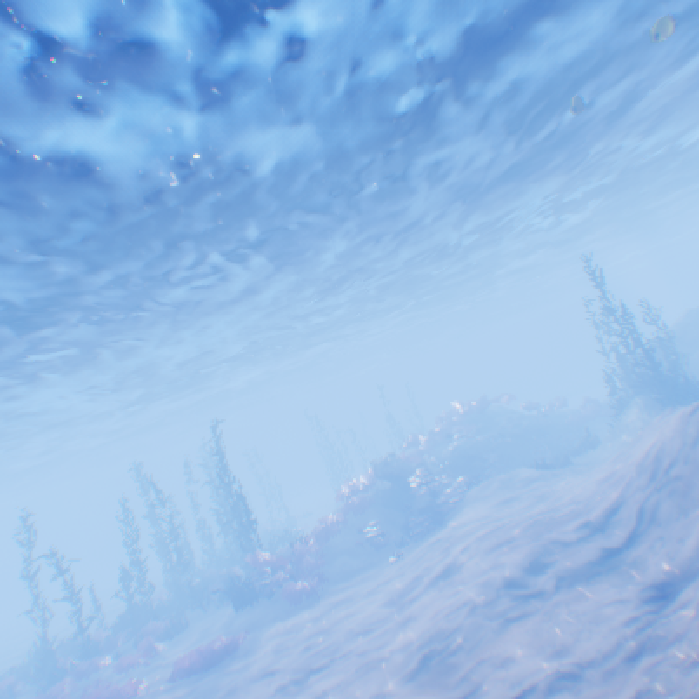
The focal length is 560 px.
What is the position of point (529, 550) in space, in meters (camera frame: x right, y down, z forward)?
(4.55, 5.03, 14.61)

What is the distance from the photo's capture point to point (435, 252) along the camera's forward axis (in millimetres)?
30657

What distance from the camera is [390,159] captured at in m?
16.9

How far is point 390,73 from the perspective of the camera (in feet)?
41.1

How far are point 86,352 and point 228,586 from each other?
11990mm

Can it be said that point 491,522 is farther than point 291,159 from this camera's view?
Yes

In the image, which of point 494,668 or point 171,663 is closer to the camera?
point 494,668

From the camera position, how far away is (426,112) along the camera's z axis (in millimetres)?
14908

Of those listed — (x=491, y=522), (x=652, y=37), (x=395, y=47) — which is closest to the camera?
(x=395, y=47)

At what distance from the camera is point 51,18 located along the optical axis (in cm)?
790

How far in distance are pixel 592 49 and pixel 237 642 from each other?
72.2 ft

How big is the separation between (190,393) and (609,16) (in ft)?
130

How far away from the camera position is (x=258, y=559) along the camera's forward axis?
24.0 metres

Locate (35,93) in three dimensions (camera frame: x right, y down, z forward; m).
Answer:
(-5.41, -4.44, 9.17)

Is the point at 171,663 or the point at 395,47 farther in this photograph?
the point at 171,663

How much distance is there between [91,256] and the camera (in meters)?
15.8

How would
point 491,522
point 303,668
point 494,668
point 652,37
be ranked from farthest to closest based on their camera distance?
1. point 491,522
2. point 303,668
3. point 652,37
4. point 494,668

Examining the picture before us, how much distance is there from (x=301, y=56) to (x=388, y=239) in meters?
14.4

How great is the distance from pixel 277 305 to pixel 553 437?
1786 centimetres

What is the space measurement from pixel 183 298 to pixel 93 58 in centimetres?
1392

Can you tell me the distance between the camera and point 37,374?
2505 cm

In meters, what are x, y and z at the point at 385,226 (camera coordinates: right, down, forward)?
(1.47, -5.22, 23.08)

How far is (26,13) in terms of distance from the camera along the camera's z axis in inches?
302
